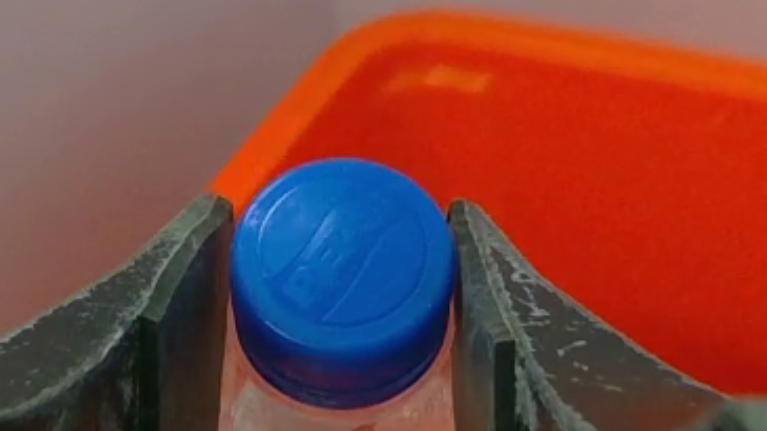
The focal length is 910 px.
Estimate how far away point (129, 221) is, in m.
0.44
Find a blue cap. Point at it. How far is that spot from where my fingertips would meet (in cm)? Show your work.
Where the fingertips would meet: at (347, 215), depth: about 14.9 cm
Blue cap: at (345, 244), depth: about 11.8 cm
Forward = object depth - fingertip depth = 11.8 - 14.9 = -3.1 cm
Right of the fingertips: about 0.1 cm
Down from the fingertips: about 0.0 cm
Straight-line distance = sqrt(forward^2 + right^2 + down^2) = sqrt((-3.1)^2 + 0.1^2 + 0.0^2) = 3.1 cm
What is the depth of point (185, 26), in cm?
44.7
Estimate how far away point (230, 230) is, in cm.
12.6
